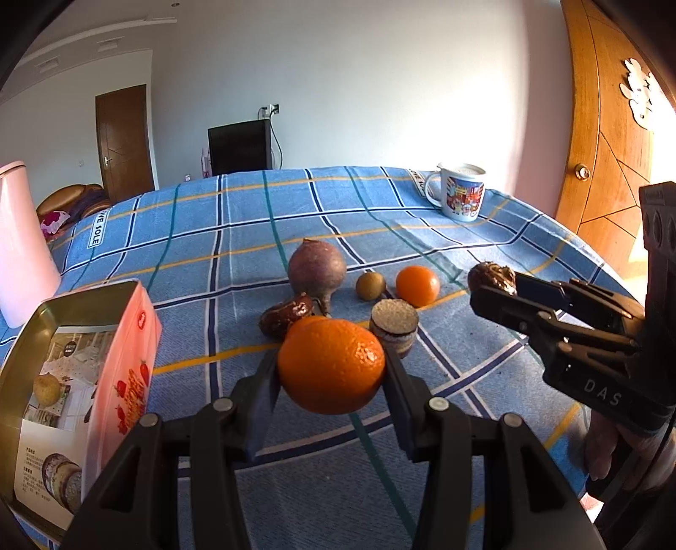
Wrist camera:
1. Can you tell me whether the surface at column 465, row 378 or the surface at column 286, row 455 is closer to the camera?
surface at column 286, row 455
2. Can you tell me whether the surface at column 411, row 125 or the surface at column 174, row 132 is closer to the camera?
surface at column 411, row 125
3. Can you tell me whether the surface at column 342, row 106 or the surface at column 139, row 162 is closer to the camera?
surface at column 342, row 106
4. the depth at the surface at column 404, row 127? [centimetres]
104
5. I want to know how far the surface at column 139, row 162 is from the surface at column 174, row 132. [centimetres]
119
